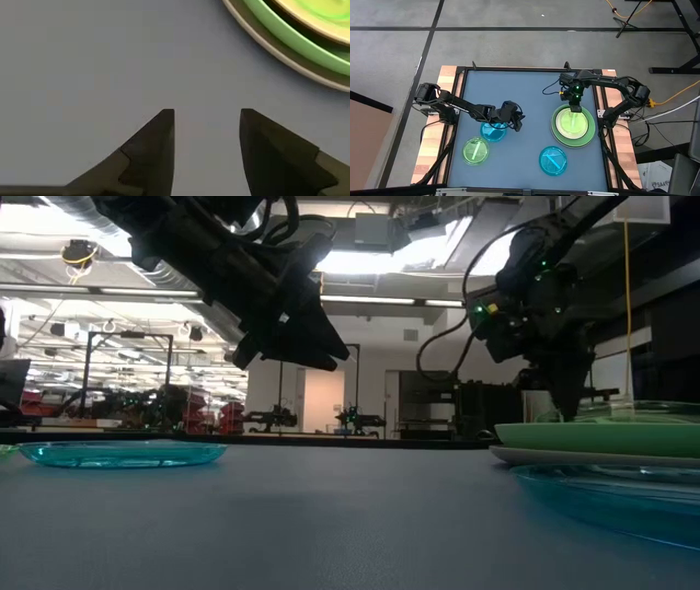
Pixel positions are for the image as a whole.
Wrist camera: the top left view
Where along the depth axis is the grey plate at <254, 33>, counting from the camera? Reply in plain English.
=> It's 0.277 m away.
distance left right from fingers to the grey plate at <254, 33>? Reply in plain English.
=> About 0.056 m right.
